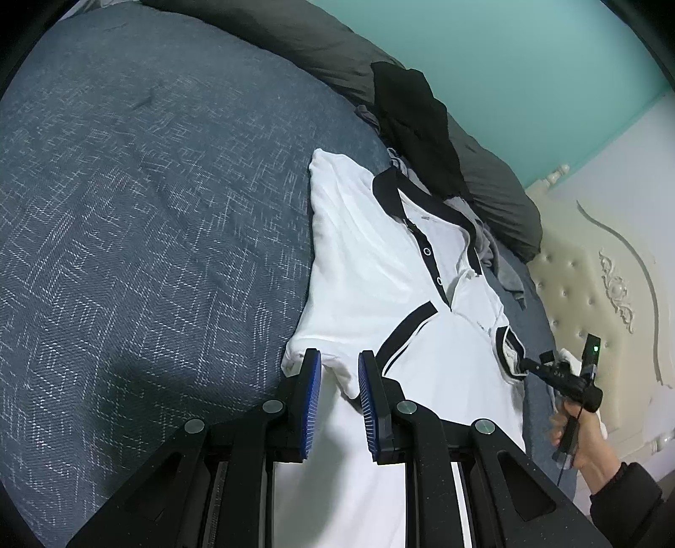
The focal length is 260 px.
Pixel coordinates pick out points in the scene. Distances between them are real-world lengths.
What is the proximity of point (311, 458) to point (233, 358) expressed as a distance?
77mm

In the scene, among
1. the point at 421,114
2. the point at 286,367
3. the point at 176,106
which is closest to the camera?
the point at 286,367

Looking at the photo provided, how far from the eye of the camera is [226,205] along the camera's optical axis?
0.576 feet

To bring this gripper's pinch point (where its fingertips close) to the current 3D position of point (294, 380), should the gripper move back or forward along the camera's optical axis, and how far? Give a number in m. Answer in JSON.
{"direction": "back", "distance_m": 0.032}

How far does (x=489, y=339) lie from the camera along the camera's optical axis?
37.8 centimetres

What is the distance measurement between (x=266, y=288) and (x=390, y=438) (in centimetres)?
12.6

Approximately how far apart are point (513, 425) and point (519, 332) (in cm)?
35.6

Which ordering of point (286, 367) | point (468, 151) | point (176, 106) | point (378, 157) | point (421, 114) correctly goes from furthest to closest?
1. point (468, 151)
2. point (421, 114)
3. point (378, 157)
4. point (176, 106)
5. point (286, 367)

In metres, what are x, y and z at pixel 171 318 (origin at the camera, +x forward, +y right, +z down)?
(0.122, -0.089, 0.018)

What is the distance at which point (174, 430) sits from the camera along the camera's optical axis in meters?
0.097

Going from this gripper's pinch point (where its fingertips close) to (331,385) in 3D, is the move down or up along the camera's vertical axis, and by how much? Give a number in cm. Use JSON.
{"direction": "down", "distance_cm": 3.1}

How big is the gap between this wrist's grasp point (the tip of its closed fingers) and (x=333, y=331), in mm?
50

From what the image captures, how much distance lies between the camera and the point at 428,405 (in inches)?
8.25

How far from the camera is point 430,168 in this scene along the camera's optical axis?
501 millimetres

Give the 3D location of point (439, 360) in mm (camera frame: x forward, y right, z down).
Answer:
(253, 111, 78)

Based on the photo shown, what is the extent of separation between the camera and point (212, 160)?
0.187 m

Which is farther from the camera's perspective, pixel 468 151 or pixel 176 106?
pixel 468 151

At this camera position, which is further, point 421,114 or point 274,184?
point 421,114

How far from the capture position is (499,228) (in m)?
0.865

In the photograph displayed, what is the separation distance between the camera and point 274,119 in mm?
284

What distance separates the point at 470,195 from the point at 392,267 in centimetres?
52.8

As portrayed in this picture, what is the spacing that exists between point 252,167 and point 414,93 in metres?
0.622

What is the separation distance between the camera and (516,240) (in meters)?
0.895

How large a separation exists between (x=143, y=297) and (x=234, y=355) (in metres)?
0.061

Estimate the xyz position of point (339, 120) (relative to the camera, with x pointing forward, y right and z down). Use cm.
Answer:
(43.3, 0.9, -32.2)

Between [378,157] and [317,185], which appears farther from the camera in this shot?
[378,157]

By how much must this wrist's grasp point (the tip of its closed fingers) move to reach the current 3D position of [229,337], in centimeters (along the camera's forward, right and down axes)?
(0.8, -6.0, -0.6)
